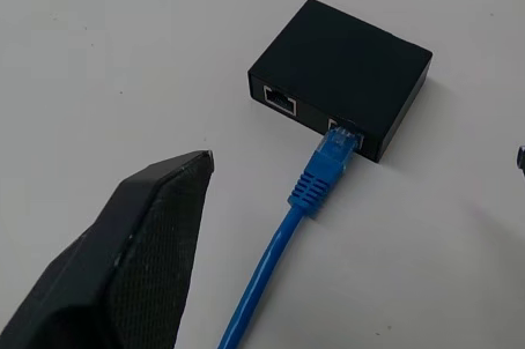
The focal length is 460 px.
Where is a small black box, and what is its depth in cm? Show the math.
Pixel: (333, 69)
Edge pixels: (274, 40), (407, 109)
Span in the image = √((407 - 274)² + (109 - 40)²) = 150 px
Real span ≈ 5.5 cm
Distance = focal length · real span / span in the image = 460 · 5.5 / 150 = 16.9 cm
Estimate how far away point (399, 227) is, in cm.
15.0
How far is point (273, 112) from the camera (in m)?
0.172
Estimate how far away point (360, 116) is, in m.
0.153
